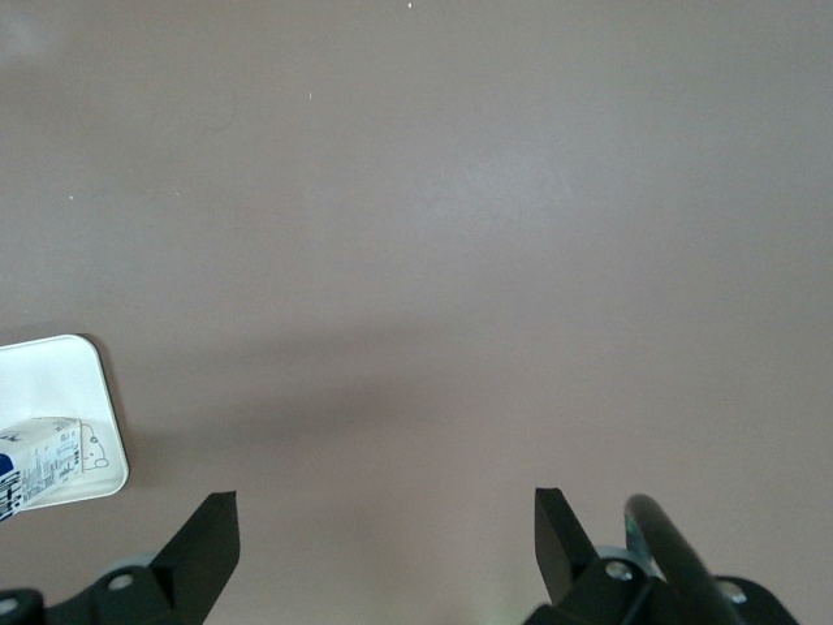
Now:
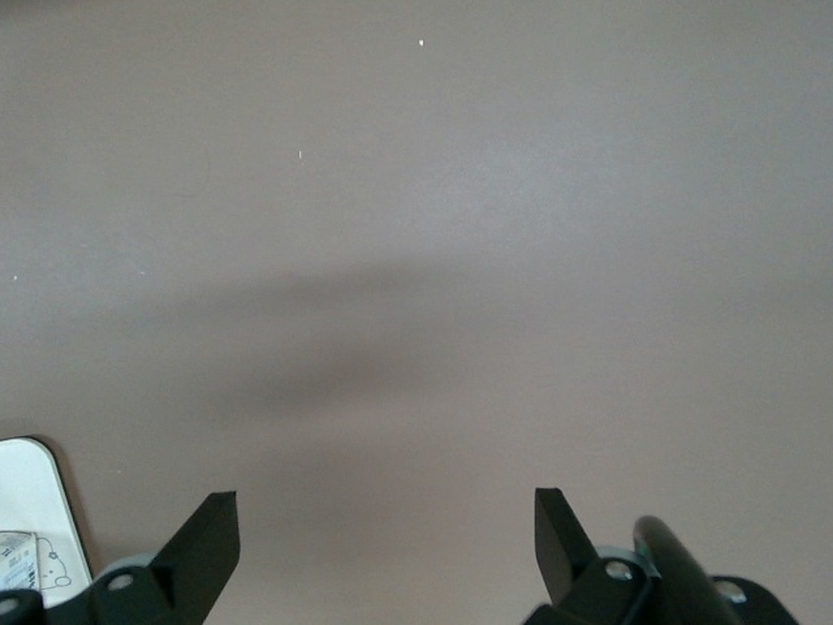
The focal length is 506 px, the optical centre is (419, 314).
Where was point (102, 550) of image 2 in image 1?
[135, 437]
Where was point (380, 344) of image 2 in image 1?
[376, 256]
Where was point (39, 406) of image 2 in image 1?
[87, 310]
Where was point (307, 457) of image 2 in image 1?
[313, 354]
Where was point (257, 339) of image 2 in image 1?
[273, 251]
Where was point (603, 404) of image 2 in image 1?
[562, 308]
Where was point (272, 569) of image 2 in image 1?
[281, 454]
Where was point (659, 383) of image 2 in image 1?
[608, 291]
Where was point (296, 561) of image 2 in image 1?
[301, 447]
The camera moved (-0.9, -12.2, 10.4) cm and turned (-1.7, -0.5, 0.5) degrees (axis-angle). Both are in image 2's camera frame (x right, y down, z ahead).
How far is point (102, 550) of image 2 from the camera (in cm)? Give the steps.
Same point in image 1: (135, 437)
Lens distortion: small
Corrected for the turn = (135, 437) rotated by (1.7, 0.5, -0.5) degrees = (144, 423)
Shift in y = 423 - 550 = -127 px
Pixels from centre = 423 - 314 = 109 px
Depth = (focal length * move down - pixels from centre * move ahead) / shift = (506 * (-12.2) - 109 * 10.4) / (-127) = (-6173.2 - 1133.6) / (-127) = -7306.8 / (-127) = 57.5 cm
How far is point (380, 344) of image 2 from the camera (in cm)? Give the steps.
Same point in image 1: (376, 256)
Lens distortion: small
Corrected for the turn = (376, 256) rotated by (1.7, 0.5, -0.5) degrees = (380, 241)
Shift in y = 241 - 344 = -103 px
Pixels from centre = 241 - 314 = -73 px
Depth = (focal length * move down - pixels from centre * move ahead) / shift = (506 * (-12.2) - (-73) * 10.4) / (-103) = (-6173.2 - (-759.2)) / (-103) = -5414 / (-103) = 52.6 cm
